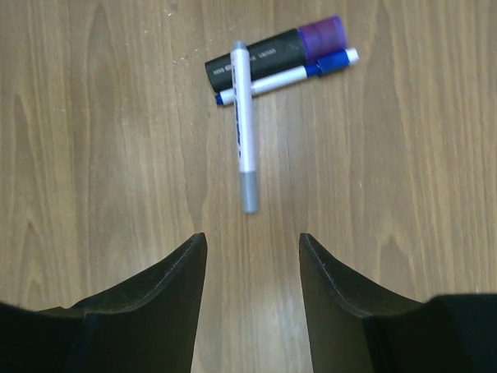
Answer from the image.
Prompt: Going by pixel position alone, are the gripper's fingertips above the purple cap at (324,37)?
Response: no

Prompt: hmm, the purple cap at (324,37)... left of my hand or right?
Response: right

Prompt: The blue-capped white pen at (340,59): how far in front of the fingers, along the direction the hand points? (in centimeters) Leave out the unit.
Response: 15

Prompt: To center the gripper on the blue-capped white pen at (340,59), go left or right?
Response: right

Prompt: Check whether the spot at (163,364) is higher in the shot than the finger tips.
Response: no

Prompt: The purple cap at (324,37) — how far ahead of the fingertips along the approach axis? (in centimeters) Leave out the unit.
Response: 16

